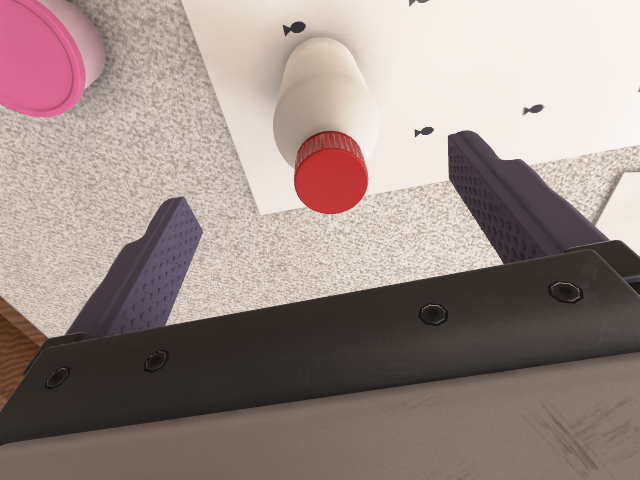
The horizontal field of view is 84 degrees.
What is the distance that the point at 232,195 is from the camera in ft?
1.44

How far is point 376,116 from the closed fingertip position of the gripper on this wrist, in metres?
0.10

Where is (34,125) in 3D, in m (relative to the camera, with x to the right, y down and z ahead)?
(-0.306, -0.123, 0.380)

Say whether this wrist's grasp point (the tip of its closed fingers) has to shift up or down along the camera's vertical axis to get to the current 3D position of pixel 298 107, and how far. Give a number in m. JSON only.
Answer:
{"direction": "up", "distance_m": 0.057}

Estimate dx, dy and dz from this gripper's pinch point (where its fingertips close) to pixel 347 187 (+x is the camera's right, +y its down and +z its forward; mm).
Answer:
(16, -4, 31)

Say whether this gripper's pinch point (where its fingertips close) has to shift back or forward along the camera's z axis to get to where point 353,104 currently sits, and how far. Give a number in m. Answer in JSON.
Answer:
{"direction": "forward", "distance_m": 0.061}

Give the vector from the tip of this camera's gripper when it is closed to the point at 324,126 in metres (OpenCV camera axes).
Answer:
(0.005, -0.041, 0.048)

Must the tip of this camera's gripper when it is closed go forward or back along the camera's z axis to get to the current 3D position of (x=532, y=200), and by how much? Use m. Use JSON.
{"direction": "back", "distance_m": 0.057}

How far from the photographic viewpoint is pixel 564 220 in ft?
0.28

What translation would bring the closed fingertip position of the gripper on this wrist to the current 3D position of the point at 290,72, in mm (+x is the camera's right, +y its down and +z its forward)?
(-20, -100, 109)

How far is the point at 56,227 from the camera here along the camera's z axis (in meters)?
0.46

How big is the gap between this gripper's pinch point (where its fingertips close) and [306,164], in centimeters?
2.7

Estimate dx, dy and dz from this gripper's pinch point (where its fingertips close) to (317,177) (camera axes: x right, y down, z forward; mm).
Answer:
(1, -9, 27)

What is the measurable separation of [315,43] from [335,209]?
190 millimetres

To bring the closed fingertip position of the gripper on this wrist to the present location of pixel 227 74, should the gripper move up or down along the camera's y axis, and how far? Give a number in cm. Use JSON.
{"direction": "up", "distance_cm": 14.1}

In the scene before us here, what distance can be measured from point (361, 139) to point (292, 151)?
4.3cm

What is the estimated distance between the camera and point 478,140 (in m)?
0.13

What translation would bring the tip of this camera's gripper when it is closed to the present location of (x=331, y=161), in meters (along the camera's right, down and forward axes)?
(0.008, -0.016, 0.022)

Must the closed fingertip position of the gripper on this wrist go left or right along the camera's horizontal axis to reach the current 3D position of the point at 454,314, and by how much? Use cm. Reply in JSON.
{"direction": "right", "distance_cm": 2.4}
